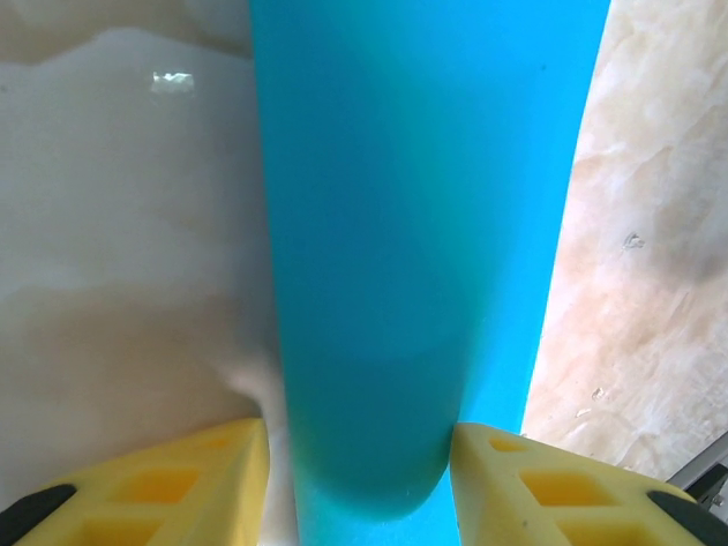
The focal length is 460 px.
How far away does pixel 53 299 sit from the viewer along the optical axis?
63 millimetres

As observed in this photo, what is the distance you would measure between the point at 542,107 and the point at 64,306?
0.09 meters

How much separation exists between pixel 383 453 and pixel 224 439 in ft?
0.12

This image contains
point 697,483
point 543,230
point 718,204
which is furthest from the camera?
point 697,483

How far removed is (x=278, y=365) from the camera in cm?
9.0

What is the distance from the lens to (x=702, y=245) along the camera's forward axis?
0.19 meters

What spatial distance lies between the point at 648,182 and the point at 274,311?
12.6 centimetres

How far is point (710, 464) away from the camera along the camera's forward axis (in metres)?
0.40

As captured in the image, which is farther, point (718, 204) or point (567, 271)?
point (718, 204)

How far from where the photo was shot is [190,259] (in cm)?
7.2

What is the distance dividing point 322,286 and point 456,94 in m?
0.04

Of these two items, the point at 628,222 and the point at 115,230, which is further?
the point at 628,222

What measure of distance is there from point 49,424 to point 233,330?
31 millimetres

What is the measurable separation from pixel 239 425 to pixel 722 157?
0.19 m

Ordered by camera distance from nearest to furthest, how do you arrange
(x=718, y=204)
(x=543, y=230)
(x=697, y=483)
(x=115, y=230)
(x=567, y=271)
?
(x=115, y=230), (x=543, y=230), (x=567, y=271), (x=718, y=204), (x=697, y=483)

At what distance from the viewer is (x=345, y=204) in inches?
3.00

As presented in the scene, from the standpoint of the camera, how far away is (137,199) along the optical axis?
6.4cm

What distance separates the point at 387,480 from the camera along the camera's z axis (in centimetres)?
10.5

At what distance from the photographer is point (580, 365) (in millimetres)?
169

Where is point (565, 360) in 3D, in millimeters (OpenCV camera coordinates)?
(71, 31, 160)

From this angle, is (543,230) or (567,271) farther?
(567,271)

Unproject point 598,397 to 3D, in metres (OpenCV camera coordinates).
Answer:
(0.099, 0.053, 0.191)

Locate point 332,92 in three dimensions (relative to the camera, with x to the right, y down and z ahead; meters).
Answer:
(-0.005, -0.027, 0.068)
